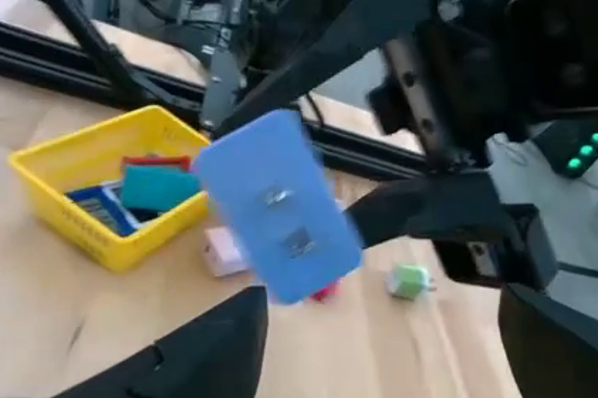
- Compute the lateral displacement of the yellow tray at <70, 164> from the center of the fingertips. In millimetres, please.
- Left 239 millimetres.
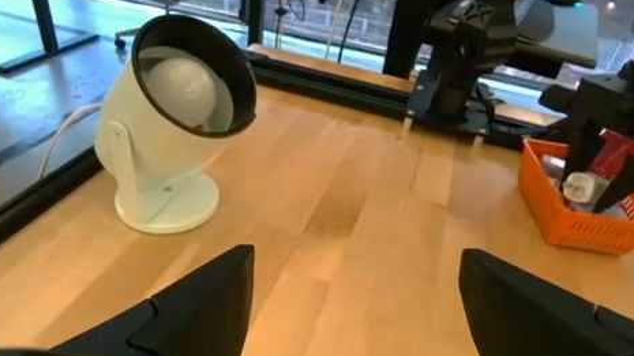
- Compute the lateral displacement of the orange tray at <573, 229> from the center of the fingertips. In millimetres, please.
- Right 262 millimetres.
